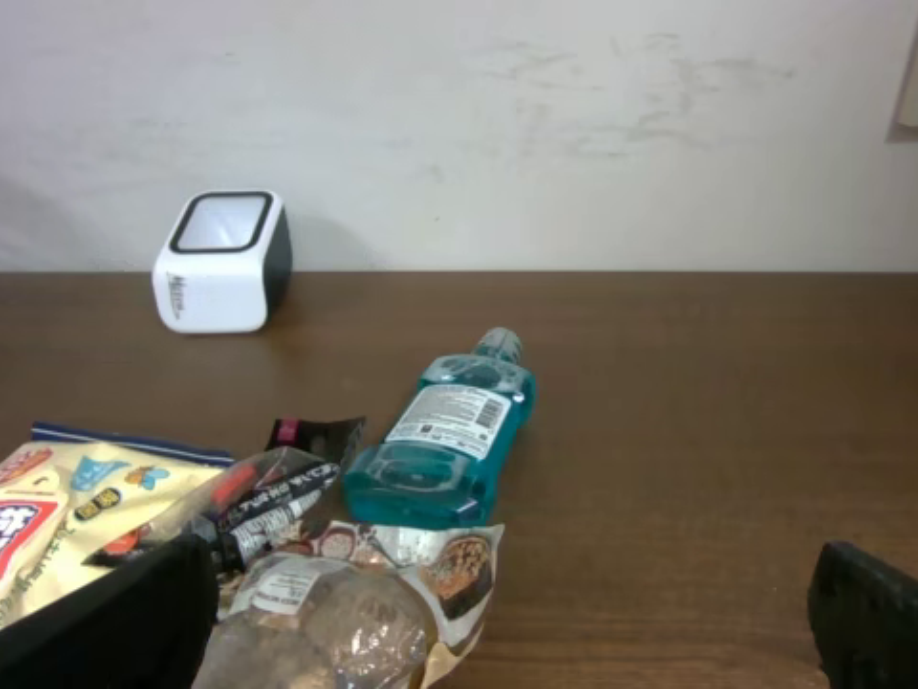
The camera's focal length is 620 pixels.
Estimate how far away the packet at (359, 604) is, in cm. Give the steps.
Actual span ≈ 10.5 cm
Edges: (230, 604), (486, 604)
Span in the image = 486 - 230 = 256 px
Depth = focal length · actual span / span in the image = 620 · 10.5 / 256 = 25.4 cm
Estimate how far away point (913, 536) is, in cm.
32.1
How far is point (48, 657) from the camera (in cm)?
6.2
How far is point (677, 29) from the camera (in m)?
0.522
